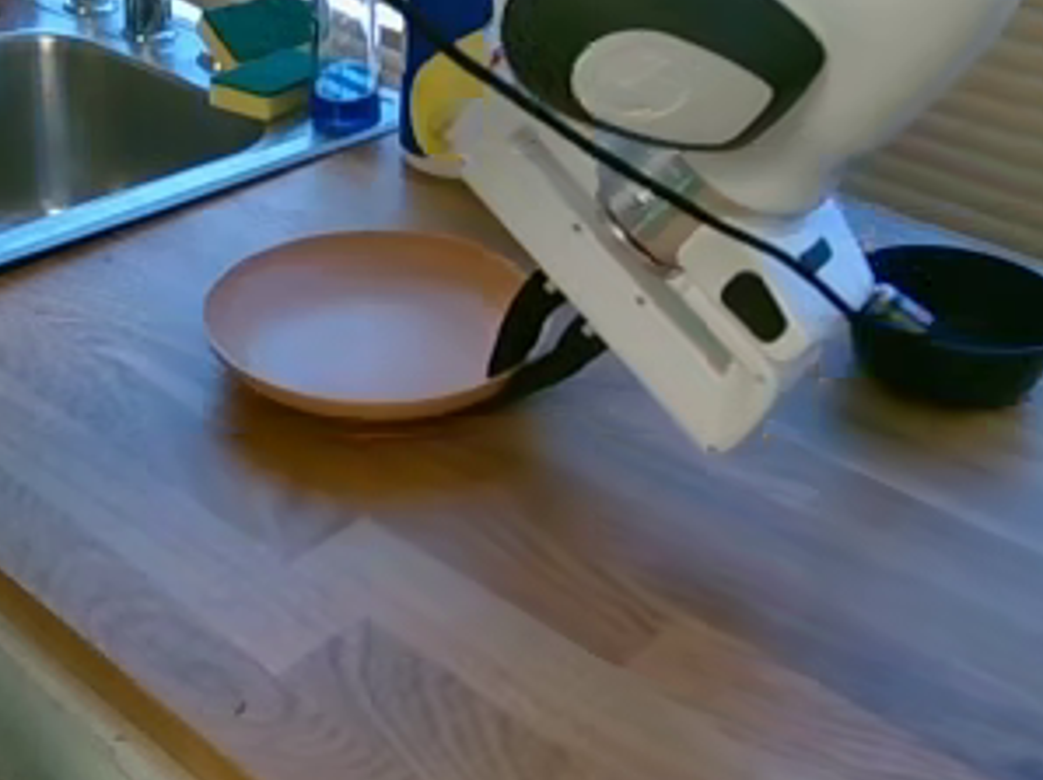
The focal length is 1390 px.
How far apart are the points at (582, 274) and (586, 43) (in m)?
0.189
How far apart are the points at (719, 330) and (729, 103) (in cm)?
14.3
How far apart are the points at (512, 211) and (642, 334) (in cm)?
8.3
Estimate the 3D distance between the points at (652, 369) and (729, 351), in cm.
4.1
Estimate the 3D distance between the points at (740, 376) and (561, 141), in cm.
12.7
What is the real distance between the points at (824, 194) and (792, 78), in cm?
9.1
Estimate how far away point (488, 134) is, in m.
0.634
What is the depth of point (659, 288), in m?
0.606
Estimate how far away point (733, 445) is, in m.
0.609
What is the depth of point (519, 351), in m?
0.689
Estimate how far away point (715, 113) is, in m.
0.473
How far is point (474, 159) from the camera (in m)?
0.646
